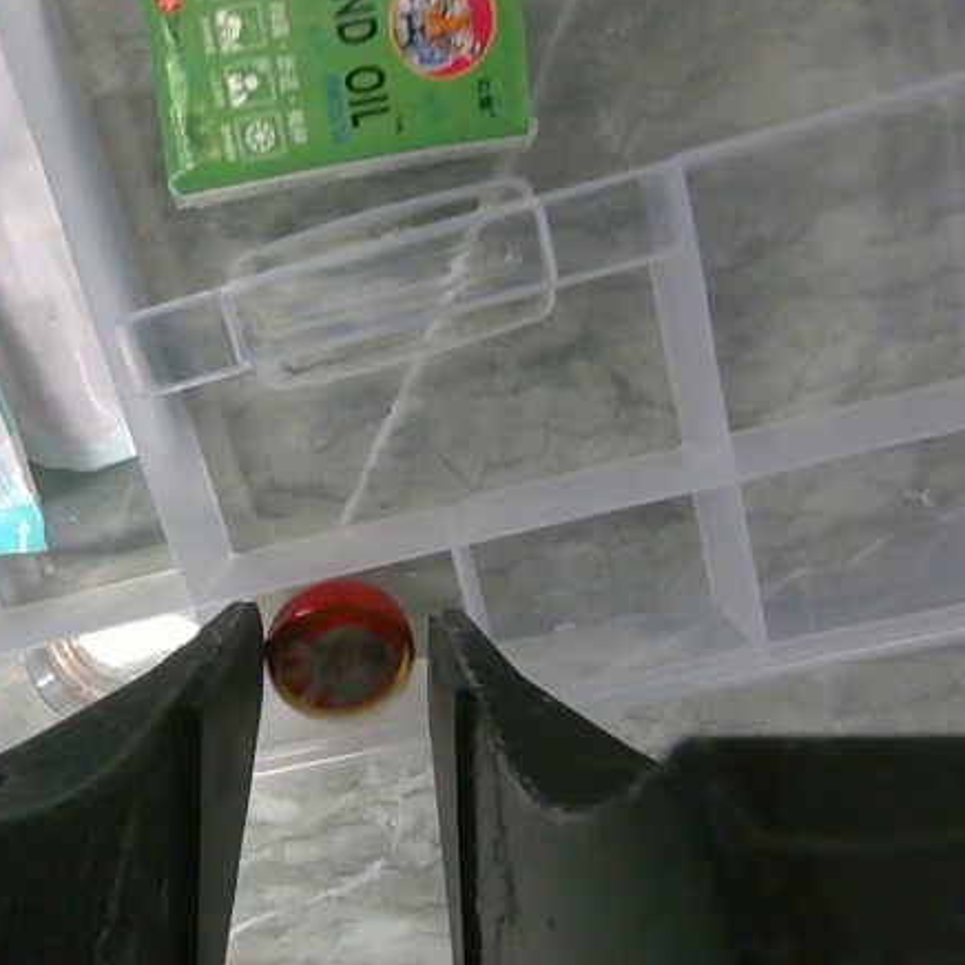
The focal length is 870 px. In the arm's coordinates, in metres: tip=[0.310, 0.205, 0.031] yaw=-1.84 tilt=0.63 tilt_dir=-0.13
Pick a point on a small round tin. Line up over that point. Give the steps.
Small round tin: pixel (341, 647)
Spot straight below the gripper: (362, 613)
Offset right in the image ≈ -0.003 m
Offset up in the image ≈ -0.006 m
Image right, in the arm's axes = (cos(yaw), sin(yaw)) = (cos(-1.84), sin(-1.84)) = (-0.266, -0.964)
Image up, in the arm's axes = (-sin(yaw), cos(yaw)) = (0.964, -0.266)
Move = offset right × image right + offset up × image up = -0.003 × (-0.266, -0.964) + (-0.006) × (0.964, -0.266) = (-0.005, 0.004) m
New position = tip + move = (0.310, 0.205) + (-0.005, 0.004) = (0.305, 0.209) m
Length of the move = √((-0.005)² + 0.004²) = 0.006 m
Already lined up (within 0.02 m)? 0.006 < 0.02, so yes
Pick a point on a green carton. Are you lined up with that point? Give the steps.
Green carton: pixel (282, 87)
Spot straight below the gripper: (362, 613)
Offset right in the image ≈ -0.012 m
Offset up in the image ≈ 0.084 m
Image right, in the arm's axes = (cos(yaw), sin(yaw)) = (cos(-1.84), sin(-1.84)) = (-0.266, -0.964)
Image up, in the arm's axes = (-sin(yaw), cos(yaw)) = (0.964, -0.266)
Move = offset right × image right + offset up × image up = -0.012 × (-0.266, -0.964) + 0.084 × (0.964, -0.266) = (0.084, -0.011) m
New position = tip + move = (0.310, 0.205) + (0.084, -0.011) = (0.394, 0.194) m
Length of the move = √(0.084² + (-0.011)²) = 0.085 m
Lined up (within 0.02 m)? 0.085 ≥ 0.02, so no
